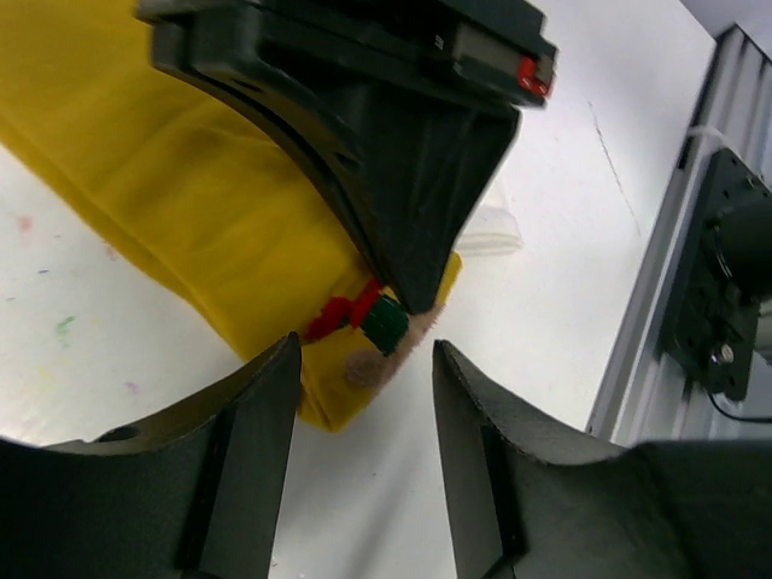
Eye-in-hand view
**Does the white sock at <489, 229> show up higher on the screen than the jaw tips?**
Yes.

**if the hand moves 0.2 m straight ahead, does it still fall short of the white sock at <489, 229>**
No.

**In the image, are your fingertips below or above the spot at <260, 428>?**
In the image, the fingertips are above the spot at <260, 428>.

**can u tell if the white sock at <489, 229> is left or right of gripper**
My answer: right.

